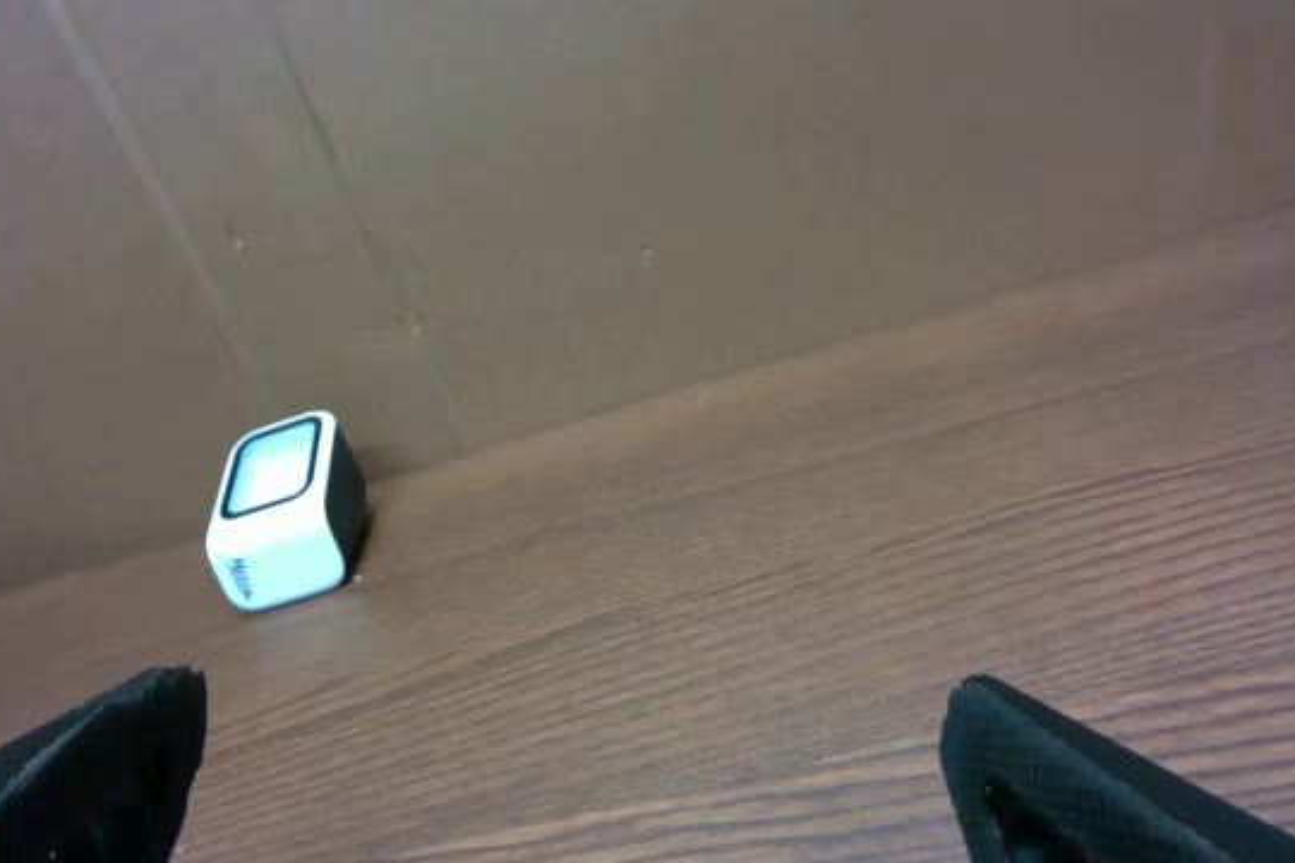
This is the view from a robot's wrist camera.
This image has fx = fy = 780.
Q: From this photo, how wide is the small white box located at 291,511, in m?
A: 0.112 meters.
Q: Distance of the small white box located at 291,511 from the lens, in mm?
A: 514 millimeters.
